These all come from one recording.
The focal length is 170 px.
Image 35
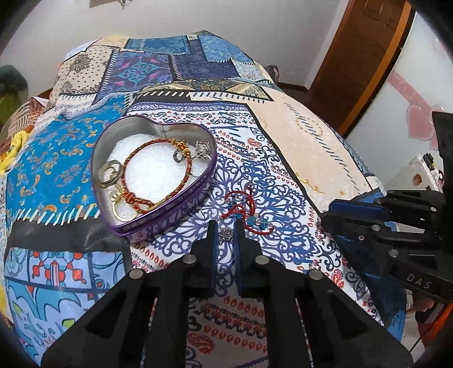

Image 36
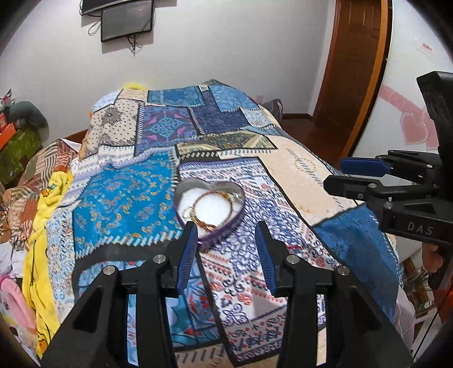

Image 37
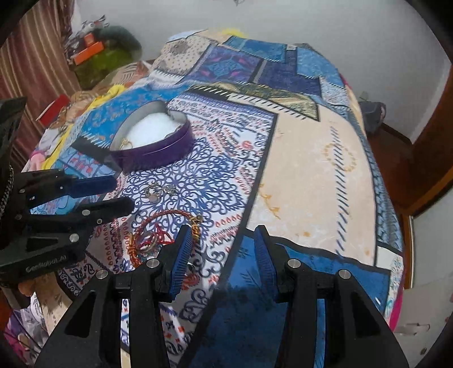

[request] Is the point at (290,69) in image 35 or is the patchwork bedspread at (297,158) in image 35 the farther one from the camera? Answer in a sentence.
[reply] Between the patchwork bedspread at (297,158) in image 35 and the point at (290,69) in image 35, the one that lies farther from the camera is the point at (290,69) in image 35.
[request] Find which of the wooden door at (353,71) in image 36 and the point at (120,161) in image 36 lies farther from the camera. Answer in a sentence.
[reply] Of the wooden door at (353,71) in image 36 and the point at (120,161) in image 36, the one farther from the camera is the wooden door at (353,71) in image 36.
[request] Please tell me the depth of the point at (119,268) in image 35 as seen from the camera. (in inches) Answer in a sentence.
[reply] The point at (119,268) in image 35 appears at a camera distance of 3.8 inches.
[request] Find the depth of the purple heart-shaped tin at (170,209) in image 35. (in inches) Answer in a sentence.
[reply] From where the picture was taken, the purple heart-shaped tin at (170,209) in image 35 is about 4.0 inches away.
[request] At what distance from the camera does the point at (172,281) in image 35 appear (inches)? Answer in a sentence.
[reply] The point at (172,281) in image 35 appears at a camera distance of 2.5 inches.
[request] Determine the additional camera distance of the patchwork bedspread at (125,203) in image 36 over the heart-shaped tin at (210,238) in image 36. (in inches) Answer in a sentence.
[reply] Measured from the camera, the patchwork bedspread at (125,203) in image 36 sits behind the heart-shaped tin at (210,238) in image 36 by 1.7 inches.
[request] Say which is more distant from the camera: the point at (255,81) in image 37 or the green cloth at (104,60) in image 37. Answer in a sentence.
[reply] Between the green cloth at (104,60) in image 37 and the point at (255,81) in image 37, the one that lies farther from the camera is the green cloth at (104,60) in image 37.
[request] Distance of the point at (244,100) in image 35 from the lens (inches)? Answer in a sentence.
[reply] Relative to the camera, the point at (244,100) in image 35 sits at a depth of 10.0 inches.
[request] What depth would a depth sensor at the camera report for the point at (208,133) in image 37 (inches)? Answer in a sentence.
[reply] The depth of the point at (208,133) in image 37 is 8.6 inches.
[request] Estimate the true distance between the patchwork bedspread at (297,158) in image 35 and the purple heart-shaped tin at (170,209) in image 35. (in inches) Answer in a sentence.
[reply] The patchwork bedspread at (297,158) in image 35 and the purple heart-shaped tin at (170,209) in image 35 are 6.3 inches apart.
